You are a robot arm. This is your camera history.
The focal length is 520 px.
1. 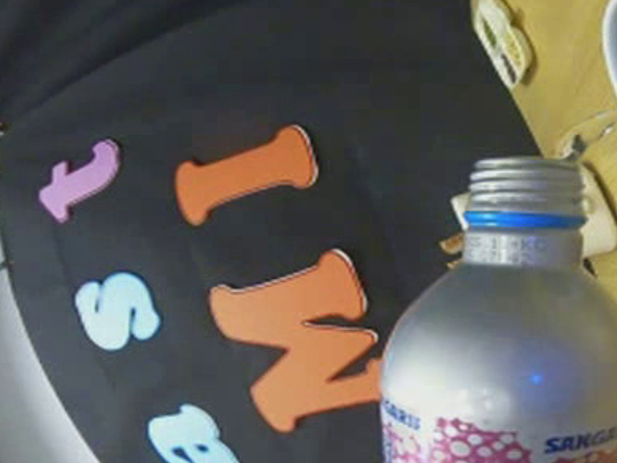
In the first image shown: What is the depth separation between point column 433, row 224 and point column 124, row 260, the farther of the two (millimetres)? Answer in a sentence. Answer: How much farther point column 124, row 260 is than point column 433, row 224 from the camera: 184mm.
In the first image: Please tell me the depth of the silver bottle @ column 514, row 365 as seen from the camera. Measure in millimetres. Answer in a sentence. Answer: Along the camera's viewing axis, the silver bottle @ column 514, row 365 is 86mm out.
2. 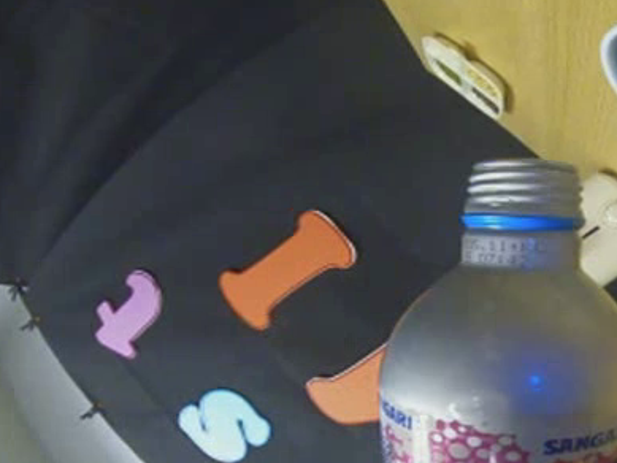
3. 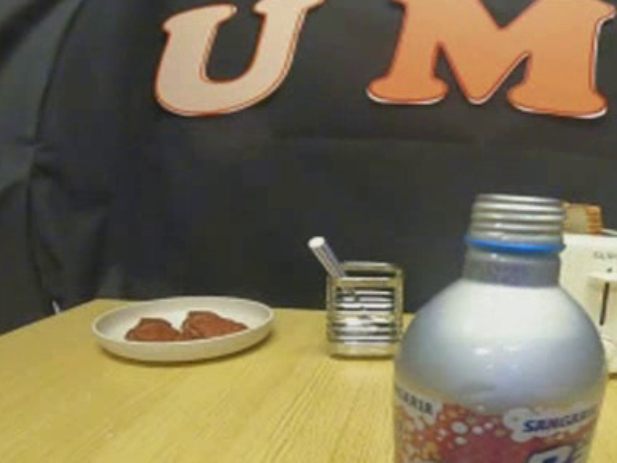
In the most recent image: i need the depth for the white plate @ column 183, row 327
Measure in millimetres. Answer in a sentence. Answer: From the lens, the white plate @ column 183, row 327 is about 572mm away.
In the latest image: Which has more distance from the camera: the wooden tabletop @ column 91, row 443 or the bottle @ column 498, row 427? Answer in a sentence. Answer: Looking at the bottle @ column 498, row 427 and the wooden tabletop @ column 91, row 443, the one further back is the wooden tabletop.
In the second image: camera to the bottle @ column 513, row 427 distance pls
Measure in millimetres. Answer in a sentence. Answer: Relative to the camera, the bottle @ column 513, row 427 sits at a depth of 83mm.
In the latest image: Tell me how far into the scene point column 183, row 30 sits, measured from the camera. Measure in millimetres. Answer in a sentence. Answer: Point column 183, row 30 sits 932mm from the camera.
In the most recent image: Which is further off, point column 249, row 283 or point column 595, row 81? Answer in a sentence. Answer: Between point column 249, row 283 and point column 595, row 81, the one lying at greater depth is point column 249, row 283.
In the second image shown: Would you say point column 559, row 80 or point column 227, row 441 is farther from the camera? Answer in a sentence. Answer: Comparing point column 559, row 80 with point column 227, row 441, the object at greater depth is point column 227, row 441.
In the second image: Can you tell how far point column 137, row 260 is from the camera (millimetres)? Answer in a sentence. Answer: Point column 137, row 260 appears at a camera distance of 1101mm.
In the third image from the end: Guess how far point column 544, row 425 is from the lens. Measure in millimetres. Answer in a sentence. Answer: The distance between the lens and point column 544, row 425 is 82mm.
